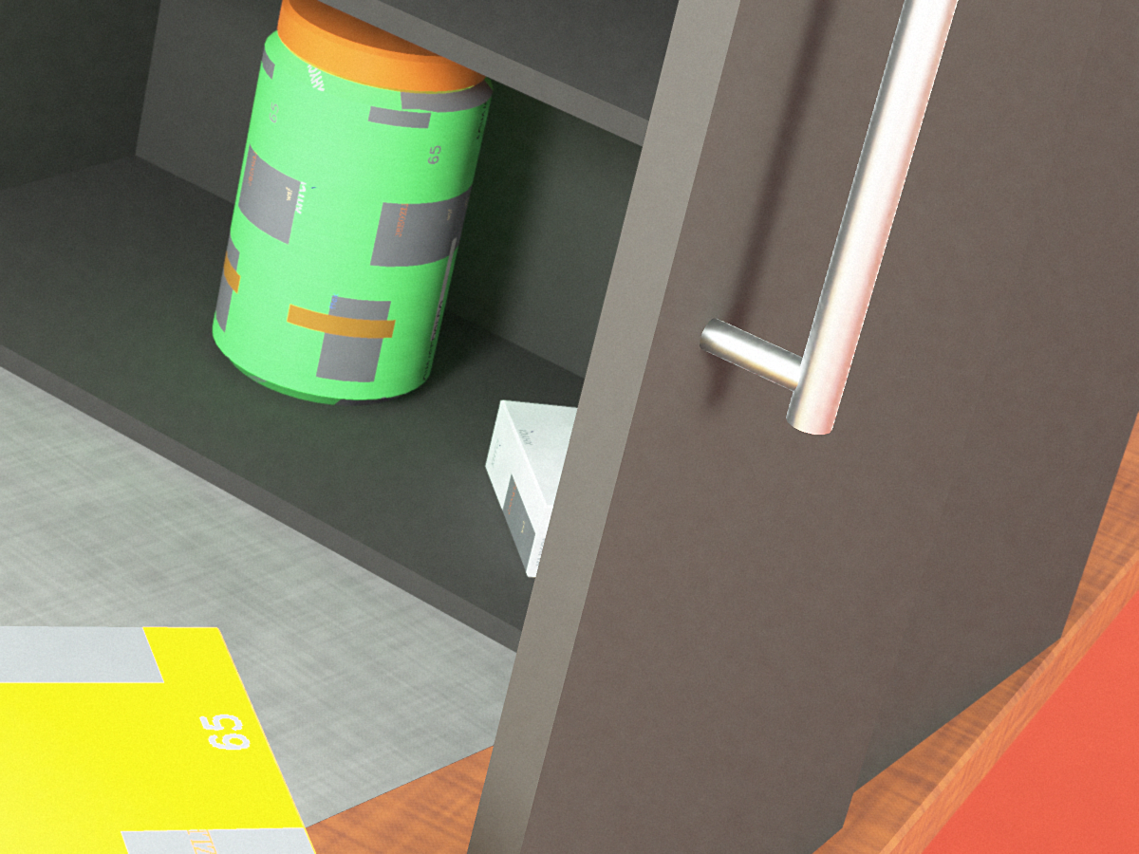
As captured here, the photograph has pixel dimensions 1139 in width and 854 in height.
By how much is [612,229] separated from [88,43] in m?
0.249

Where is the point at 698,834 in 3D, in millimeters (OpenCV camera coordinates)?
(36, 115, 815)

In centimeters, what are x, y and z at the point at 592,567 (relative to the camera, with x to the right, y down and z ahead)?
(0.5, 3.3, 66.9)

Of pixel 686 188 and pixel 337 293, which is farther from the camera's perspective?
pixel 337 293

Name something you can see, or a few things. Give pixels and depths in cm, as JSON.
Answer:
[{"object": "jar", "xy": [347, 209], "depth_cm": 107.4}]

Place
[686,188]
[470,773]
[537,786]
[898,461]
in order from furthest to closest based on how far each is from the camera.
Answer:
[470,773], [898,461], [537,786], [686,188]

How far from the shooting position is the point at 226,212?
1.261m

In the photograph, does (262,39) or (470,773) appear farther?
(262,39)

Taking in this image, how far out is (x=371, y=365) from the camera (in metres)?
1.107

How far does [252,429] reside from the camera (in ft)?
3.554

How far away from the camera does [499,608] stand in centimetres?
100.4

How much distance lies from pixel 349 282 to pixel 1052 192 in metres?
0.311

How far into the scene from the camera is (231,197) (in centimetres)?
127.1

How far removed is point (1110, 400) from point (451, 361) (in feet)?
0.938

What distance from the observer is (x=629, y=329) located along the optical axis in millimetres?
646

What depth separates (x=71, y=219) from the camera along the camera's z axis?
1.218m

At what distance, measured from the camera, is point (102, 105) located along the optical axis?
1.261 m

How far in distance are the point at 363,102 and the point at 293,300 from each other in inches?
3.33
